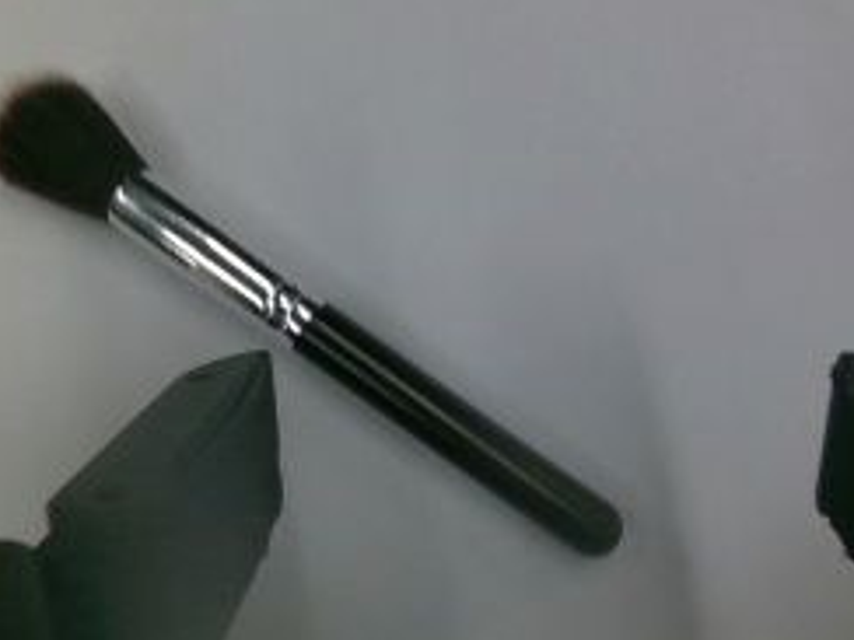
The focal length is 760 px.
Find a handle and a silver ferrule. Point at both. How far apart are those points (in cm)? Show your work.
Handle: pixel (337, 344), depth ≈ 14.9 cm
Silver ferrule: pixel (152, 218), depth ≈ 15.1 cm
Offset in the image plane ≈ 4.5 cm
Depth offset = 15.1 - 14.9 = 0.2 cm
Straight-line distance = sqrt(offset in the image plane^2 + depth offset^2) = sqrt(4.5^2 + 0.2^2) = 4.5 cm
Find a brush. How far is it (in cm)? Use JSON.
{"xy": [57, 148], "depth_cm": 14.7}
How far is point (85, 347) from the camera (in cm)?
15.9
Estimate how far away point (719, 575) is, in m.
0.16
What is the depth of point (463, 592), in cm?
15.5
